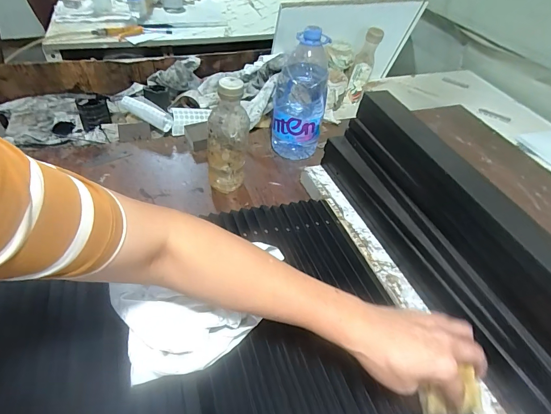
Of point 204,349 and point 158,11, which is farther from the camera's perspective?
point 158,11

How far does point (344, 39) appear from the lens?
0.888m

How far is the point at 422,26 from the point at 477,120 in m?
0.587

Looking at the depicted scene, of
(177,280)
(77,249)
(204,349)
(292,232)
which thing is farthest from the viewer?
(292,232)

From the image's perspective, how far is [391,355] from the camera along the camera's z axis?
0.318 m

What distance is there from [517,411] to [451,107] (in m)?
0.769

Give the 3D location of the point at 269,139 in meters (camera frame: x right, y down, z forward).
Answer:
(-0.016, -0.154, 0.789)

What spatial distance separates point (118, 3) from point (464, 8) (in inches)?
50.43

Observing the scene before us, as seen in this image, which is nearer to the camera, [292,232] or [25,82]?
[292,232]

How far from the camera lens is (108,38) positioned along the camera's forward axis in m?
1.131

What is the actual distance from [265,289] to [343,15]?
2.455ft

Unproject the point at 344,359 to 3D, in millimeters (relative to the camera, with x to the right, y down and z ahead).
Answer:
(79, 177, 395)

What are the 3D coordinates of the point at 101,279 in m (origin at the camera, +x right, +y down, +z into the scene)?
(-0.150, 0.062, 0.279)

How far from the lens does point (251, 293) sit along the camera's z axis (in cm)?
31.4

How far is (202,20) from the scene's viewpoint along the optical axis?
1.286 meters

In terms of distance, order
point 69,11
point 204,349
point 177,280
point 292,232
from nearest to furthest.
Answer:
point 177,280 → point 204,349 → point 292,232 → point 69,11

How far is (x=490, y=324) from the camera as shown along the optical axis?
15.09 inches

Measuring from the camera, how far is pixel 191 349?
1.215ft

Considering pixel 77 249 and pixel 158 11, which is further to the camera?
pixel 158 11

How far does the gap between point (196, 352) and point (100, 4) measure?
1446 mm

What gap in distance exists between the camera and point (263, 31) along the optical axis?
1.230 m

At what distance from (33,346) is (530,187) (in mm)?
894

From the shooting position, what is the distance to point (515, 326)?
36.3 centimetres
